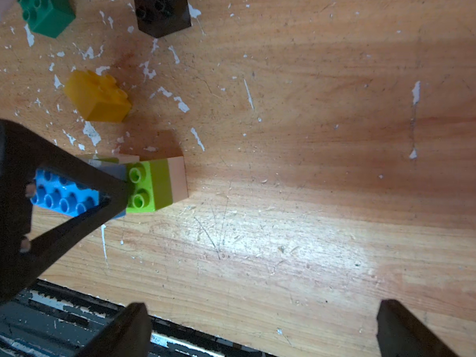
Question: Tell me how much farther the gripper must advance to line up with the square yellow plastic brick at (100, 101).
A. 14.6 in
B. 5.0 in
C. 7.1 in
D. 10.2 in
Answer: B

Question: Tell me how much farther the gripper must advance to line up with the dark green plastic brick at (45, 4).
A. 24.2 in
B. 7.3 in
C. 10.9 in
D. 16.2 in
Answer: B

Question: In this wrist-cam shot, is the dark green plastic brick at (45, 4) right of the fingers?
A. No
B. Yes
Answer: A

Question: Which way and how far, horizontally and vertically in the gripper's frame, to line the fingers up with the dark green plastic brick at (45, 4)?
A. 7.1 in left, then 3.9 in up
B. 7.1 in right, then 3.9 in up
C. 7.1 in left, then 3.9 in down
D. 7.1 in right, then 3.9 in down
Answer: A

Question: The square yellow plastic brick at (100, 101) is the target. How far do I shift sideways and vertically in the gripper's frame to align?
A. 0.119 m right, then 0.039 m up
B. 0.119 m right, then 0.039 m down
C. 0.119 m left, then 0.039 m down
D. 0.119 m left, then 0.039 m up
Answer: D

